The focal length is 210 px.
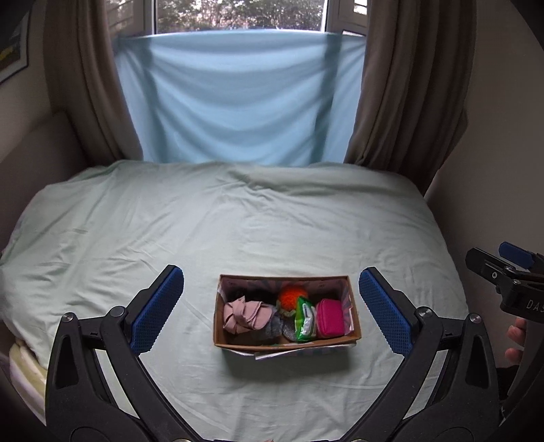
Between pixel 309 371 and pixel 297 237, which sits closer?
pixel 309 371

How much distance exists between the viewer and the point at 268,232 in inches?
26.23

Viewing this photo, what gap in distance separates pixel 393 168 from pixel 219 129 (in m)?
0.922

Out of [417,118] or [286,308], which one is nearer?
[286,308]

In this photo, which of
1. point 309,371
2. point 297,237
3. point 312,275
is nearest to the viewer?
point 309,371

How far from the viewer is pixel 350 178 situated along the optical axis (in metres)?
0.809

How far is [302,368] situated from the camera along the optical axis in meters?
0.385

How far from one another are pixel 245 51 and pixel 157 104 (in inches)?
20.75

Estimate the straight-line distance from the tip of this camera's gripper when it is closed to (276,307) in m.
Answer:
0.378

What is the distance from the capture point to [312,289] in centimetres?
49.4

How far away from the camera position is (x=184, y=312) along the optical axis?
467mm

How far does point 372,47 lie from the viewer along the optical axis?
0.543m

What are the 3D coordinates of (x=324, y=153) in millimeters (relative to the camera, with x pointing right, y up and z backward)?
(295, 310, -1112)

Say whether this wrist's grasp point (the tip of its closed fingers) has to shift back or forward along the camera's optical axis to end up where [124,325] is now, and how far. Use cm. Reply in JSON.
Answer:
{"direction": "back", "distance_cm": 7.0}

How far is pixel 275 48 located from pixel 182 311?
40.75 inches

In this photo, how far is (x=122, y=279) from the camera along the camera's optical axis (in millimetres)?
501

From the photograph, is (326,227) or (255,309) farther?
(326,227)

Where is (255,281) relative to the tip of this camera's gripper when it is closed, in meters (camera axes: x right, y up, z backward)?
(-0.037, -0.132, -0.337)

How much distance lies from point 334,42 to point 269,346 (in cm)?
110.7

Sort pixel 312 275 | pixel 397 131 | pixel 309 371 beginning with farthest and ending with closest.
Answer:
pixel 397 131
pixel 312 275
pixel 309 371

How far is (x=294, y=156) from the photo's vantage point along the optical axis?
3.693 ft

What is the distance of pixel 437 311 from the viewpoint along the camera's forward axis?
17.52 inches

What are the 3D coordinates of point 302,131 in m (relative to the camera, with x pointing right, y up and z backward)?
(0.157, 0.399, -1.017)

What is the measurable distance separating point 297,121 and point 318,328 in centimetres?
90.4

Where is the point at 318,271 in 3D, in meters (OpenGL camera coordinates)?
(0.135, -0.177, -0.576)

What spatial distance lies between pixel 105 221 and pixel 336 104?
1159 millimetres

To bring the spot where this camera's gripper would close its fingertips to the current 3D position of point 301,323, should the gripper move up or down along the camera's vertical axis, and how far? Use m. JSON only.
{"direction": "down", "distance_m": 0.219}
